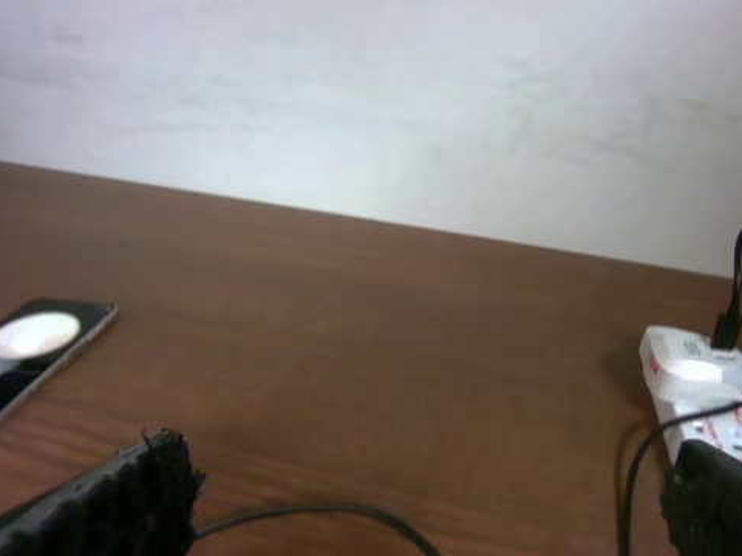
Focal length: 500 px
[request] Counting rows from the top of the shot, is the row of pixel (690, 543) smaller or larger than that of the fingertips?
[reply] larger
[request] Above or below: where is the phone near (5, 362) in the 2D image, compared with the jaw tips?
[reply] above
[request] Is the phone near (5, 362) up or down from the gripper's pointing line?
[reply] down
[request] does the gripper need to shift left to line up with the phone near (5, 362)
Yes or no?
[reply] yes
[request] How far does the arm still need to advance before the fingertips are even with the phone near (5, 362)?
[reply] approx. 8.4 in
